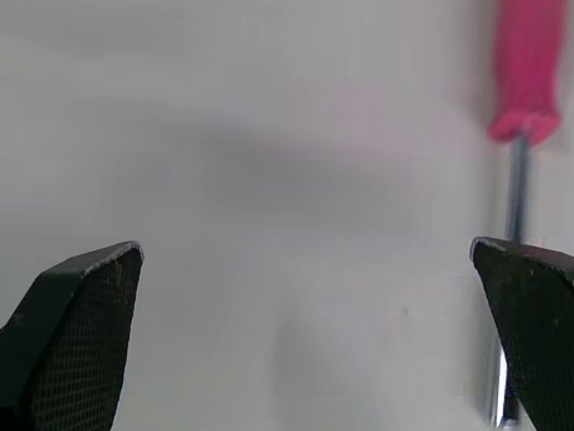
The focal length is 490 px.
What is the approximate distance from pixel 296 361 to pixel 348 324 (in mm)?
18

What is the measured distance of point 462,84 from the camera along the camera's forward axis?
0.543ft

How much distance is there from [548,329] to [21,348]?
0.07 metres

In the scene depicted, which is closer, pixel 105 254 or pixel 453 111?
pixel 105 254

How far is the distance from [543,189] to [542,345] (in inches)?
3.47

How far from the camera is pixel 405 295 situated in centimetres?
14.3

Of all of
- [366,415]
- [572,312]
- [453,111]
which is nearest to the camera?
[572,312]

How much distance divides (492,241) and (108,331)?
0.245ft

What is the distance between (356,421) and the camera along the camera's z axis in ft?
0.44

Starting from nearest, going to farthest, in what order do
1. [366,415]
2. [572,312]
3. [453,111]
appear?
[572,312]
[366,415]
[453,111]

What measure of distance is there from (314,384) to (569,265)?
0.08 m

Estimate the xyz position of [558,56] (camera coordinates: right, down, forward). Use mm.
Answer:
(90, -53, 165)

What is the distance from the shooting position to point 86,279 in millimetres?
72

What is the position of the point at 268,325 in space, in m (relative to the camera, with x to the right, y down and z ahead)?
(-0.006, 0.032, 0.140)

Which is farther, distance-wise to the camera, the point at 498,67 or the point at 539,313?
the point at 498,67

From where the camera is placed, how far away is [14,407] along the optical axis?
54 millimetres

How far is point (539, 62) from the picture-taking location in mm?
162

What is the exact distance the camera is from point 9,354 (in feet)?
0.19

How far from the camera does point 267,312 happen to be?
0.14 m

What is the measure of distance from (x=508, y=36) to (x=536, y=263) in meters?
0.12

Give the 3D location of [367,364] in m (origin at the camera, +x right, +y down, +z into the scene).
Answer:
(0.023, 0.042, 0.139)

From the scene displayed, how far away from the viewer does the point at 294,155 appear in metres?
0.16

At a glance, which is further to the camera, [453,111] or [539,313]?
[453,111]
